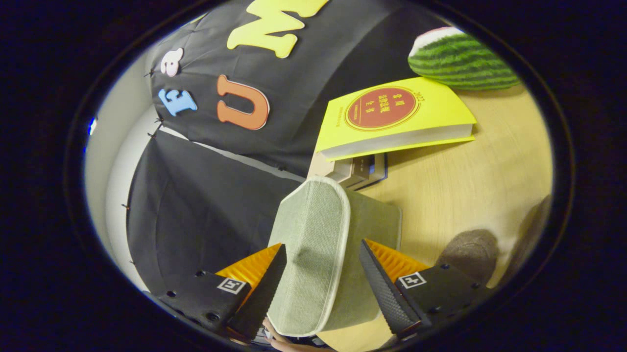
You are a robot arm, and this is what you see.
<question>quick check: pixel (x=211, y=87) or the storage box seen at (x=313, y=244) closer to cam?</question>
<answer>The storage box seen at (x=313, y=244).</answer>
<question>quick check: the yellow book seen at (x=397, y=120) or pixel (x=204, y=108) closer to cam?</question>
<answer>The yellow book seen at (x=397, y=120).</answer>
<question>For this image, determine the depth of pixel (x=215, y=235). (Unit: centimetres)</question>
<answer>About 82.0 centimetres.</answer>
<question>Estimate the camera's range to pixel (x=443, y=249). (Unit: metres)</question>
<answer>About 0.138 metres.</answer>
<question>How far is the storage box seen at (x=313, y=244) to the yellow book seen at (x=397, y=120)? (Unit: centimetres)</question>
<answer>About 22.0 centimetres.</answer>
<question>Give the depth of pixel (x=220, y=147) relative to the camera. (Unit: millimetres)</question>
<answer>About 976 millimetres.</answer>
